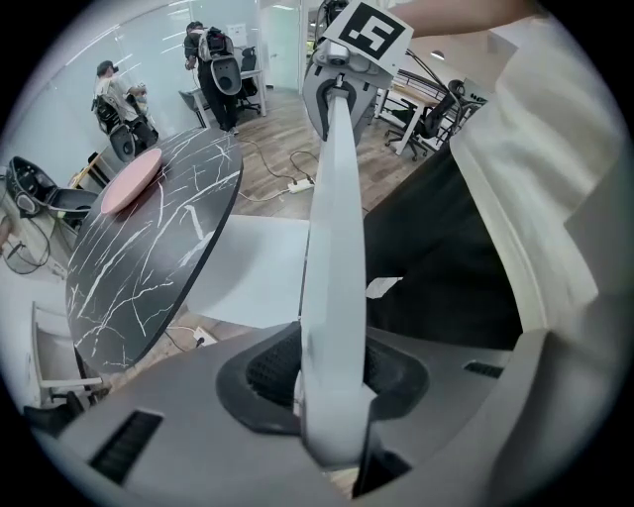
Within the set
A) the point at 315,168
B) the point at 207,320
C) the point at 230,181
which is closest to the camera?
the point at 230,181

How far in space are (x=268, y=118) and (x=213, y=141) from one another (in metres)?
2.282

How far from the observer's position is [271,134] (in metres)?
1.544

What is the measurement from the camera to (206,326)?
71.9 cm

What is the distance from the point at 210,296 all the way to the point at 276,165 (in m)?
1.303

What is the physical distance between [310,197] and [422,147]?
1.910 meters

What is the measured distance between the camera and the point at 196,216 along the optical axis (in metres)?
0.210

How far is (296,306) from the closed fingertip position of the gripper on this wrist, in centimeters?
30.2

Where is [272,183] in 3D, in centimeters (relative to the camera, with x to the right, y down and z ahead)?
(-38.6, -58.5, 118.4)

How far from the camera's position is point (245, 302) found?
411 mm

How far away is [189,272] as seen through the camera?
173mm

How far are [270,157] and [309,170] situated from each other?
0.455 metres

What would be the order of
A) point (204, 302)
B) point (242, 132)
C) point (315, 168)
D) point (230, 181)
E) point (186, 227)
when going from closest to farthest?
point (186, 227) → point (230, 181) → point (204, 302) → point (315, 168) → point (242, 132)

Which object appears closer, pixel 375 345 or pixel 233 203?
pixel 375 345

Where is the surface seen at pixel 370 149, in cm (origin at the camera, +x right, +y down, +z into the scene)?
(63.2, -123.7, 153.1)

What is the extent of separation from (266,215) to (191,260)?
938mm

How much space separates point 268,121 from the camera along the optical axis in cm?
171.0

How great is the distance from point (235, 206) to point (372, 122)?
8.296 feet

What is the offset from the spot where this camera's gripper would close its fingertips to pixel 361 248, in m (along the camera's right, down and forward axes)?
(0.014, -0.055, -0.035)

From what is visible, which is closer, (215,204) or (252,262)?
(215,204)

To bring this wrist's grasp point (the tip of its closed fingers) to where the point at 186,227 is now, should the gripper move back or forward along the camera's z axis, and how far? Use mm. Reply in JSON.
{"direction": "forward", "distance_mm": 91}

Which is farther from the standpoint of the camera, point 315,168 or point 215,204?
point 315,168

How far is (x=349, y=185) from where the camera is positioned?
3.70 inches

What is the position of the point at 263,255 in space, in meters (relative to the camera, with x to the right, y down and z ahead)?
(-0.177, 0.013, 0.464)

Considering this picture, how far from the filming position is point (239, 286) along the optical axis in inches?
16.75

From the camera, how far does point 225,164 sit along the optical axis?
0.881 ft

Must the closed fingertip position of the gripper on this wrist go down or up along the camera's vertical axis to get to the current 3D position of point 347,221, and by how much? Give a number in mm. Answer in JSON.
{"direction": "up", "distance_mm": 71}
